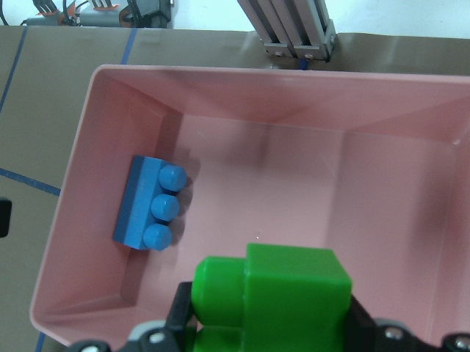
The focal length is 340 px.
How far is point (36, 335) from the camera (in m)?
0.434
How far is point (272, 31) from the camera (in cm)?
32.1
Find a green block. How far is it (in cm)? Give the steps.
Pixel: (283, 297)
Opposite edges: (192, 297), (349, 297)
Size in pixels = 349 - 192 = 157 px
True size ≈ 5.9 cm
Distance from the camera = focal length × true size / size in pixels = 340 × 5.9 / 157 = 12.8 cm
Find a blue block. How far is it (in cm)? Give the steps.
Pixel: (149, 205)
Opposite edges: (140, 249), (162, 160)
Size in pixels = √((162 - 140)² + (249 - 160)²) = 92 px
True size ≈ 9.5 cm
Distance from the camera = focal length × true size / size in pixels = 340 × 9.5 / 92 = 35.1 cm
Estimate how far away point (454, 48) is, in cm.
29.3
